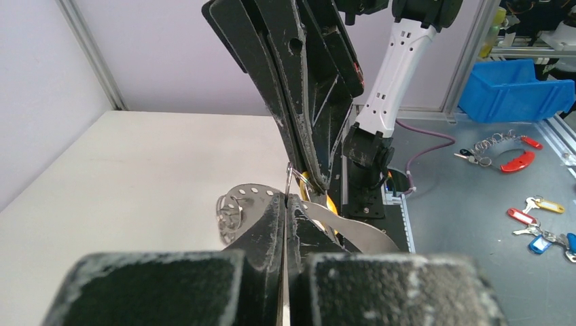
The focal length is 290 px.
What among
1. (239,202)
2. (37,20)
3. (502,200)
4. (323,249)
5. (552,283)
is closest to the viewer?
(323,249)

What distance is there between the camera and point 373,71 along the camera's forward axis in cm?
78.7

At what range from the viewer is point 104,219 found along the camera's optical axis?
60.8 cm

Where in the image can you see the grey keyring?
(250, 199)

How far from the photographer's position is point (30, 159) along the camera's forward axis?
27.42 inches

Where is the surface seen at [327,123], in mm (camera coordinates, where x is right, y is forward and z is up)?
(24, 182, 25)

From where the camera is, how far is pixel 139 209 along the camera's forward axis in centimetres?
62.4

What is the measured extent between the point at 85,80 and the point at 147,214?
510 mm

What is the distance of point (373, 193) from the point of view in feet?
2.01

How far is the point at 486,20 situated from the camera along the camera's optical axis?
0.67 metres

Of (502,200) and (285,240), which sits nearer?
(285,240)

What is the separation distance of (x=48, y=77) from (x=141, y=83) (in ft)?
0.76

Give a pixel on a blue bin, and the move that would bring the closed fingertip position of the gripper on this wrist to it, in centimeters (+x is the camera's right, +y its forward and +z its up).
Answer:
[512, 88], offset (54.8, 55.8, 20.3)

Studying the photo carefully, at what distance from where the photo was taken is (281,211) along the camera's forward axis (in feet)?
0.38

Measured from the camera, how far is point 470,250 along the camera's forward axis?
517 millimetres

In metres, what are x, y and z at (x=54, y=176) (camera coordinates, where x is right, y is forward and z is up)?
(-0.574, 0.706, -0.031)

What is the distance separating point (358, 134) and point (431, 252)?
24.9 cm
